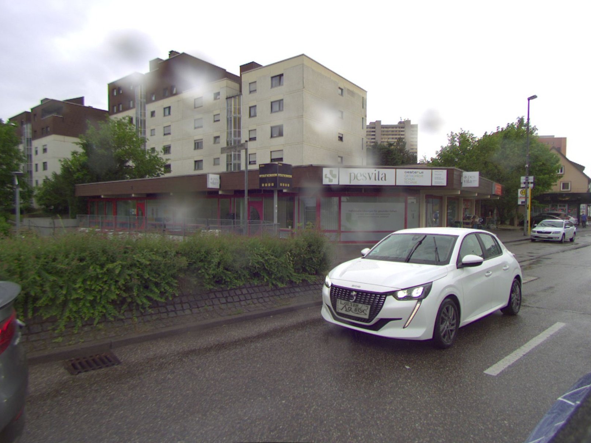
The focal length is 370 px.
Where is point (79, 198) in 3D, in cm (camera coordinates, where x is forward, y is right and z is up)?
(3581, -2180, 223)

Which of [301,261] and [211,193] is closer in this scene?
[301,261]

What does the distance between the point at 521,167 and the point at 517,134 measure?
14.7 ft

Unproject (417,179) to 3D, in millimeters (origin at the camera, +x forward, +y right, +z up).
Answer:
(19360, 6310, 2076)

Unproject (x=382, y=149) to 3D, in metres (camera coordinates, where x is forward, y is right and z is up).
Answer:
(65.05, 15.17, 12.09)

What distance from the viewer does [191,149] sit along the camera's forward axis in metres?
49.5

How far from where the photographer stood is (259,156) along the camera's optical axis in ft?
139

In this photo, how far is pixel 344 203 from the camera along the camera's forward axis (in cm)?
2010

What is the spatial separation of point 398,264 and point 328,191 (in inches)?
594

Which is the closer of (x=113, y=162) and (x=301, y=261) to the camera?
(x=301, y=261)

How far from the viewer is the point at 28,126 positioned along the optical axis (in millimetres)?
62562

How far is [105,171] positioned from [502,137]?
42.2 metres

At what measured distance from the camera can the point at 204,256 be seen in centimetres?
606

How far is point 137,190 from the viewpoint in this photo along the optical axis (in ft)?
92.2

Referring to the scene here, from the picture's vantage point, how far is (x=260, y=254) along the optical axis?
6.92m

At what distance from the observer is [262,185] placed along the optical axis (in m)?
15.1

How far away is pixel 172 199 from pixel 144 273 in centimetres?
2349

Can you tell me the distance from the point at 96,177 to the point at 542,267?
125ft

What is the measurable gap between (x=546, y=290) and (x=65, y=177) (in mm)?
38586

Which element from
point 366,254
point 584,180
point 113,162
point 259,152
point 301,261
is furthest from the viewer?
point 584,180

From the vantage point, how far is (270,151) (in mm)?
41405

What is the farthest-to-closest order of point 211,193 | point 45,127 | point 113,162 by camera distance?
point 45,127, point 113,162, point 211,193

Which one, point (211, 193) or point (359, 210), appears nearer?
point (359, 210)
